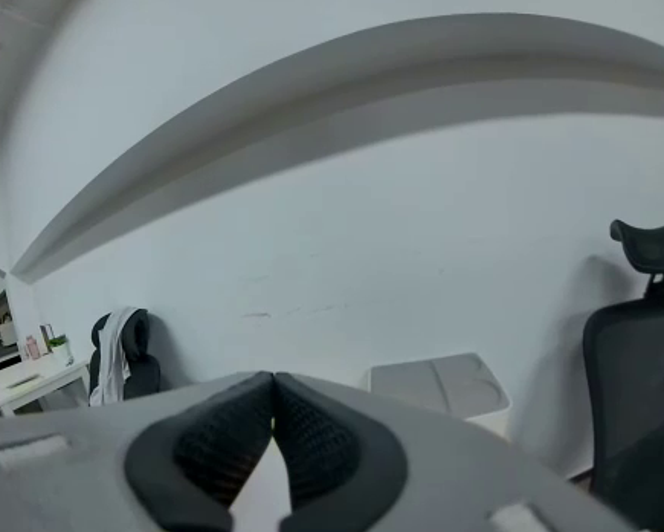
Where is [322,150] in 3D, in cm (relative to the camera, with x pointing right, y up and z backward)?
(-1.3, 27.8, -52.4)

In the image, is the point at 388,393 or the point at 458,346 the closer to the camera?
the point at 388,393

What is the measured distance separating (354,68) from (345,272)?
475 millimetres

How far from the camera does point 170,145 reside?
49.2 centimetres

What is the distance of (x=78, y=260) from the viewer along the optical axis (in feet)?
2.403

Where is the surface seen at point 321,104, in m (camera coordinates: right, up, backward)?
(-0.009, 0.398, -0.505)

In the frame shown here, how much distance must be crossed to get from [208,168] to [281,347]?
22.01 inches

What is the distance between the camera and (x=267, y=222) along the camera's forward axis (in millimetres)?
566

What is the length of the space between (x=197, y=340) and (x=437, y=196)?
802mm

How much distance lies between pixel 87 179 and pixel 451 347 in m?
1.186

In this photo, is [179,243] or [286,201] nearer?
[286,201]

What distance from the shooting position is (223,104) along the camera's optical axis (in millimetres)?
421

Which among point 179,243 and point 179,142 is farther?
point 179,243

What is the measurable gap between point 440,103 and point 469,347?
58.3cm

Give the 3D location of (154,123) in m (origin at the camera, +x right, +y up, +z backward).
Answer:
(-0.413, 0.358, -0.395)

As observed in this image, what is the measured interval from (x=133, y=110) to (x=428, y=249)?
84.5 cm

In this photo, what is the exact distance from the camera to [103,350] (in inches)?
21.98

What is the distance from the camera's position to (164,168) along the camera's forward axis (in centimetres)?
58.6

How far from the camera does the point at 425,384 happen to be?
47.3cm

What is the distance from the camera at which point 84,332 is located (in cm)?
79.9

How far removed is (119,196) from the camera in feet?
2.071
